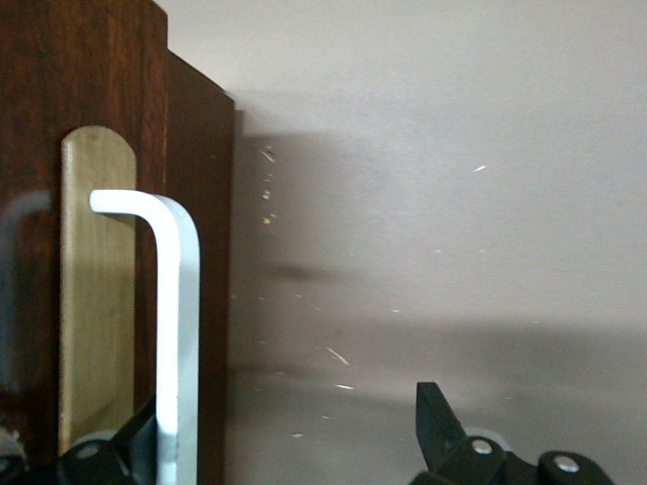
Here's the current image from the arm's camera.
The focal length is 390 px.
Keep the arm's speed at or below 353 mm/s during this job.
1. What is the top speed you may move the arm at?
353 mm/s
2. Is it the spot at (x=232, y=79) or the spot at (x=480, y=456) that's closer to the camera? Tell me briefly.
Pretty sure it's the spot at (x=480, y=456).
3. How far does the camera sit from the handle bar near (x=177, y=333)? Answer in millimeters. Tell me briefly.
Looks like 117 millimeters.
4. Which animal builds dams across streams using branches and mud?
Beavers build dams from branches and mud.
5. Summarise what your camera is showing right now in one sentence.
A dark brown wooden piece with a pale wood strip and a bent white handle stands on the left, beside a pale, slightly shiny surface dotted with small scraps, with black gripper parts along the bottom edge.
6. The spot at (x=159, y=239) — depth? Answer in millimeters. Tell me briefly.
I'd estimate 120 millimeters.
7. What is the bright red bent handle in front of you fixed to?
The handle is white, not red; it's by a pale wood strip.
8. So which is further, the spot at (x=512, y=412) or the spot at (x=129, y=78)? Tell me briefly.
The spot at (x=512, y=412), by depth.
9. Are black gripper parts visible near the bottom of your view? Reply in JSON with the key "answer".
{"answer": "yes"}
